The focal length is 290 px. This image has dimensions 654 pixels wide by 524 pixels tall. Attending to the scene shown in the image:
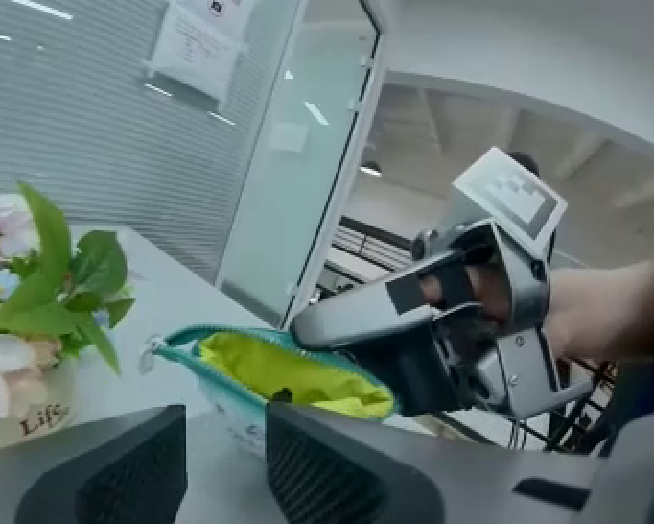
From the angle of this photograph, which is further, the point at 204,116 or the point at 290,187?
the point at 290,187

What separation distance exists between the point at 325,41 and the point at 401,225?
2.98 m

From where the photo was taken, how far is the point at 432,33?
190.2 centimetres

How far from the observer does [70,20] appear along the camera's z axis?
0.40m

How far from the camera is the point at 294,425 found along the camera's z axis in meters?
0.08

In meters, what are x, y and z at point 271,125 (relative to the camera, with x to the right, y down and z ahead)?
(-0.224, -0.618, 1.229)

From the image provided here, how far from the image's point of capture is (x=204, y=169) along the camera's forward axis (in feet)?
3.25

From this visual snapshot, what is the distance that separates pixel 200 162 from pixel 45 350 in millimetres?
991

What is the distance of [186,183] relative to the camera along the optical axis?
94.5cm

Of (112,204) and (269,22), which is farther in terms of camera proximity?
(269,22)

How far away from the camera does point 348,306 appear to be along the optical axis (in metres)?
0.16

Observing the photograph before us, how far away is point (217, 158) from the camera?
3.378 ft

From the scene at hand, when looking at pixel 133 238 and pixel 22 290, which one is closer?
pixel 22 290

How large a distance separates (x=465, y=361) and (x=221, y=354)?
15.6 centimetres

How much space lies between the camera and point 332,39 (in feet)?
5.43

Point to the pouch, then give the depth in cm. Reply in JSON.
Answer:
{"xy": [280, 367], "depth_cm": 17.3}

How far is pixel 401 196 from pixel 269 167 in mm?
2872

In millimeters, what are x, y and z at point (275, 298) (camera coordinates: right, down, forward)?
(-391, 284, 2212)
